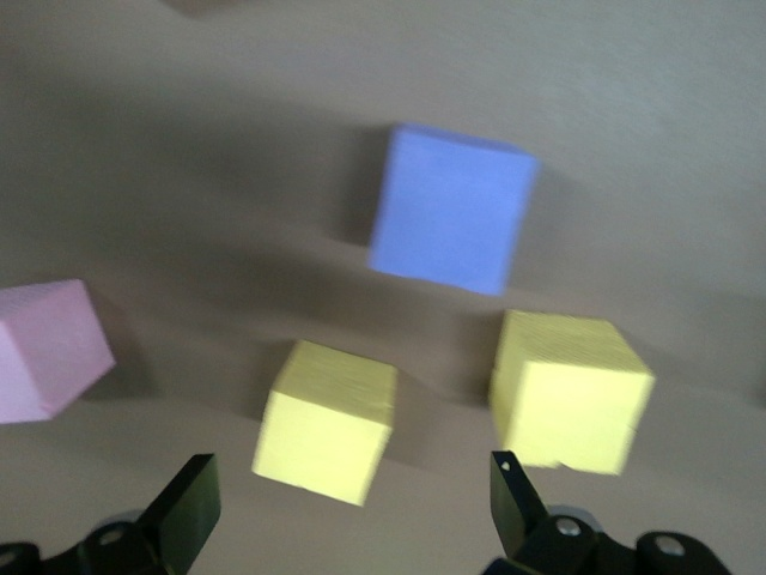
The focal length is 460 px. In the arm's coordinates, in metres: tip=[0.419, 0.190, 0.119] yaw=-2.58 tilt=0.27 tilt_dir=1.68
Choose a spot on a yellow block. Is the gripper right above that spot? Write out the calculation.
Yellow block: at (328, 419)
Spot straight below the gripper: (389, 316)
Offset right in the picture ~ -0.028 m
Offset up in the picture ~ -0.037 m
Picture right, in the arm's axes = (cos(yaw), sin(yaw)) = (cos(-2.58), sin(-2.58)) = (-0.846, -0.533)
Picture up, in the arm's axes = (-sin(yaw), cos(yaw)) = (0.533, -0.846)
Move = offset right * picture right + offset up * picture up = -0.028 * (-0.846, -0.533) + (-0.037) * (0.533, -0.846) = (0.004, 0.046) m
Target = tip + move = (0.419, 0.190) + (0.004, 0.046) = (0.423, 0.236) m
Distance to move = sqrt(0.004**2 + 0.046**2) = 0.046 m
Lined up (within 0.02 m)? 0.046 >= 0.02, so no
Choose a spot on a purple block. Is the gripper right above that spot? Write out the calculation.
Purple block: at (54, 347)
Spot straight below the gripper: (389, 316)
Offset right in the picture ~ -0.193 m
Offset up in the picture ~ -0.010 m
Picture right, in the arm's axes = (cos(yaw), sin(yaw)) = (cos(-2.58), sin(-2.58)) = (-0.846, -0.533)
Picture up, in the arm's axes = (-sin(yaw), cos(yaw)) = (0.533, -0.846)
Move = offset right * picture right + offset up * picture up = -0.193 * (-0.846, -0.533) + (-0.010) * (0.533, -0.846) = (0.158, 0.111) m
Target = tip + move = (0.419, 0.190) + (0.158, 0.111) = (0.577, 0.301) m
Distance to move = sqrt(0.158**2 + 0.111**2) = 0.193 m
Lined up (within 0.02 m)? 0.193 >= 0.02, so no
